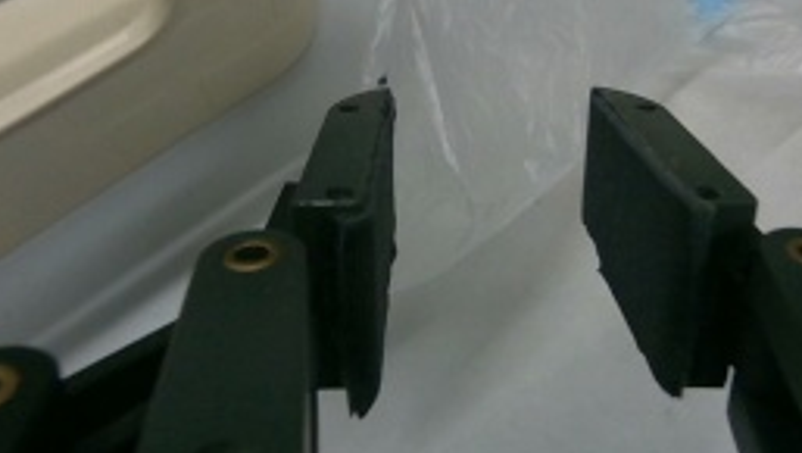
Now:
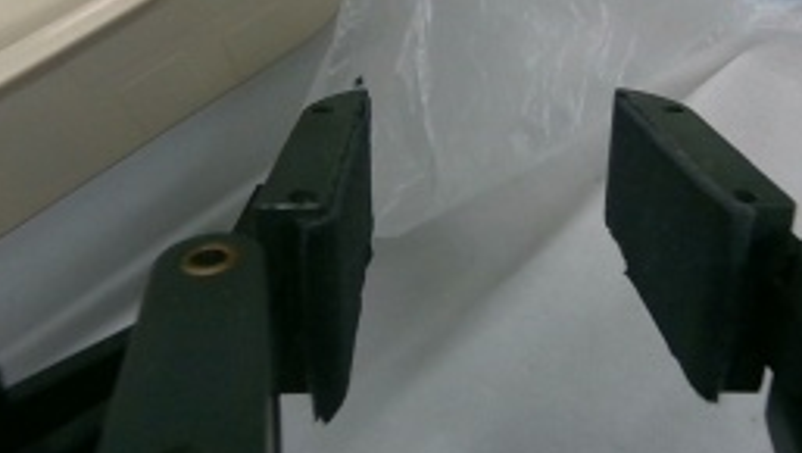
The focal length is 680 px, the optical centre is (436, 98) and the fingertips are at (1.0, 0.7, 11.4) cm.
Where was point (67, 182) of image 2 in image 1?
[60, 208]
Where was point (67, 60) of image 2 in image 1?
[61, 104]
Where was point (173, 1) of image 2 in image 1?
[156, 51]
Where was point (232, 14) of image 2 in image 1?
[209, 58]
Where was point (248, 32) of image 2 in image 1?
[224, 73]
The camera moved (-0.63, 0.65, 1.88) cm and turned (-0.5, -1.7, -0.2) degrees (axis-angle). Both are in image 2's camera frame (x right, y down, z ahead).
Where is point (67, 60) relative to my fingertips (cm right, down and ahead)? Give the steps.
Same point in image 1: (61, 104)
Lens distortion: small
With the camera's turn undone = (61, 104) rotated by (0.5, 1.7, 0.2) degrees = (87, 97)
Shift in y = 97 − 60 = 37 px
Pixels from centre = 97 − 98 = -1 px
Depth = (focal length × move down − pixels from centre × move ahead) ÷ shift = (680 × 0.65 − (-1) × 1.88) ÷ 37 = (442 − (-1.88)) ÷ 37 = 443.88 ÷ 37 = 12.0 cm
Right of the camera = (x − centre x) × depth ÷ focal length = (67 − 436) × 12.0 ÷ 680 = -6.5 cm
Down from the camera = (y − centre y) × depth ÷ focal length = (60 − 98) × 12.0 ÷ 680 = -0.7 cm
Offset = (right, down, depth) − fingertips = (-6.5, -0.7, 12.0) − (1.0, 0.7, 11.4) = (-7.5, -1.4, 0.6) cm
Would closing now pinch that exact spot? no
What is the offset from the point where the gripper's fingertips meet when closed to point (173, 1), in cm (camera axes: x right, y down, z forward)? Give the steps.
Same point in image 1: (156, 51)
Lens distortion: small
With the camera's turn undone = (156, 51) rotated by (0.5, 1.7, 0.2) degrees = (179, 45)
Shift in y = 45 − 1 = 44 px
Pixels from centre = 45 − 98 = -53 px
Depth = (focal length × move down − pixels from centre × move ahead) ÷ shift = (680 × 0.65 − (-53) × 1.88) ÷ 44 = (442 − (-99.64)) ÷ 44 = 541.64 ÷ 44 = 12.3 cm
Right of the camera = (x − centre x) × depth ÷ focal length = (173 − 436) × 12.3 ÷ 680 = -4.8 cm
Down from the camera = (y − centre y) × depth ÷ focal length = (1 − 98) × 12.3 ÷ 680 = -1.8 cm
Offset = (right, down, depth) − fingertips = (-4.8, -1.8, 12.3) − (1.0, 0.7, 11.4) = (-5.8, -2.5, 0.9) cm
Would closing now pinch that exact spot? no
